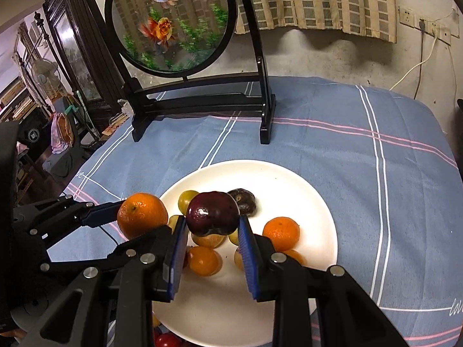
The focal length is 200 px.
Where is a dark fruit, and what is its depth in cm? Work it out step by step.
Pixel: (212, 212)
Opposite edges: (187, 215), (239, 212)
Apparent span = √((239 − 187)² + (215 − 212)²) = 52 px
Physical span ≈ 3.2 cm
Depth = focal length × physical span / apparent span = 200 × 3.2 / 52 = 12.3 cm
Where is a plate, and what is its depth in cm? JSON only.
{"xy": [213, 312], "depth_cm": 18.8}
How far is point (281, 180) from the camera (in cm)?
26.5
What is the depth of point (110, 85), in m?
1.31
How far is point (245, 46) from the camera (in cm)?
84.1
